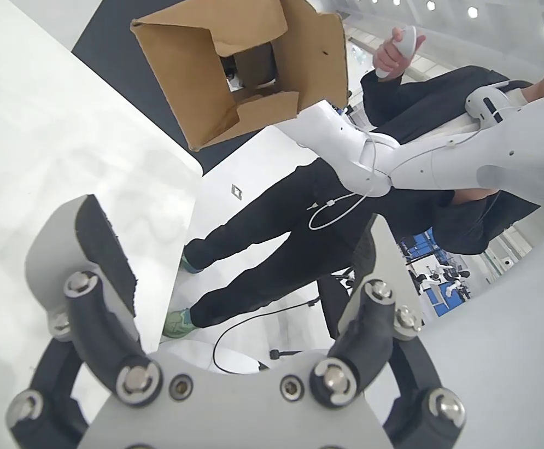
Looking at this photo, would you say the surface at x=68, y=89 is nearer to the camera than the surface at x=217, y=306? yes
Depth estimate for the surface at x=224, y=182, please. Approximately 206.5 cm.
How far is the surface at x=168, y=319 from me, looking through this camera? Looks like 109.0 cm.
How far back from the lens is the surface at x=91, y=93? Somewhere near 43.4 cm.
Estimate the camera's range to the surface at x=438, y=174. The camera is 41.5 cm from the surface at x=438, y=174.
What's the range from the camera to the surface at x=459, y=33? Estimated at 517.3 cm.
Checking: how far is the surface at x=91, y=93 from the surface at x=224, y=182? Somewhere around 163.4 cm.
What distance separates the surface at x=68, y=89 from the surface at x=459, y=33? I'd say 733.0 cm.
